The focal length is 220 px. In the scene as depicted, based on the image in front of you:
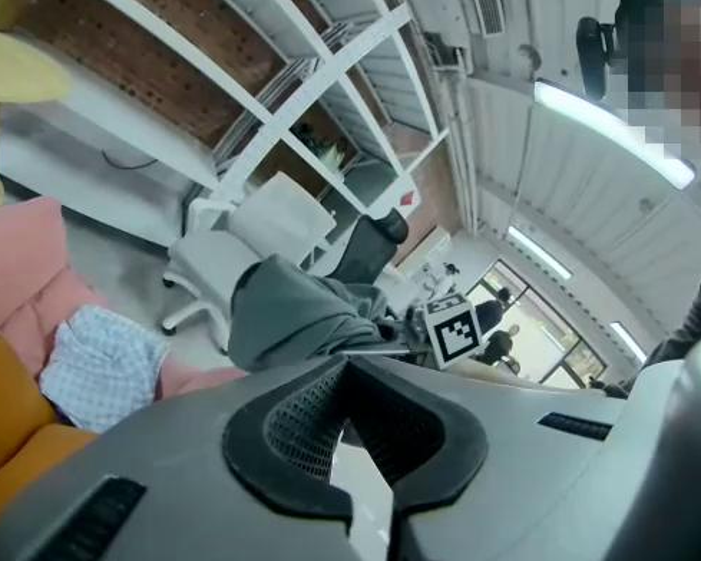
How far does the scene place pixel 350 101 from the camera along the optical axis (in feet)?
3.467

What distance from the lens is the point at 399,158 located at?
1670mm

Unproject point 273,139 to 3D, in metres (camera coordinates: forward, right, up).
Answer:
(0.910, -0.389, 0.700)

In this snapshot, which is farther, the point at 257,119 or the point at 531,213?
the point at 531,213

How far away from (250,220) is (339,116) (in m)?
1.185

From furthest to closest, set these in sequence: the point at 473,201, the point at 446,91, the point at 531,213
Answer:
1. the point at 473,201
2. the point at 531,213
3. the point at 446,91

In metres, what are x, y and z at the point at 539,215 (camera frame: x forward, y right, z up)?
(2.550, 2.818, 0.862)

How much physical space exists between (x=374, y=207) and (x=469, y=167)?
1888 mm

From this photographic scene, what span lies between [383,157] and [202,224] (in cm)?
142.3

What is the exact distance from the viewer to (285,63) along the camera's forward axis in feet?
3.428

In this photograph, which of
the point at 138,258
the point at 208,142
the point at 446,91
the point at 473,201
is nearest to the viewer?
the point at 138,258

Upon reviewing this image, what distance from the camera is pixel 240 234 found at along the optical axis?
1127mm

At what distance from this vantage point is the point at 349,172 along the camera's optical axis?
1.936 meters

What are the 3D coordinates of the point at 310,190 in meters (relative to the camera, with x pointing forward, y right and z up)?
(1.953, -0.388, 0.871)

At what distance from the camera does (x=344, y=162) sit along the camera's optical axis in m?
1.915

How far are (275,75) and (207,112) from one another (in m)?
0.562

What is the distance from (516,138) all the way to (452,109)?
0.866 m

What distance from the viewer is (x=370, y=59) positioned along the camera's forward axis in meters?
1.099

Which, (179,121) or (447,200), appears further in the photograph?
(447,200)

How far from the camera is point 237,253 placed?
3.427 ft

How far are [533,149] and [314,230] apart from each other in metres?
2.634

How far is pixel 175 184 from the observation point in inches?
47.99
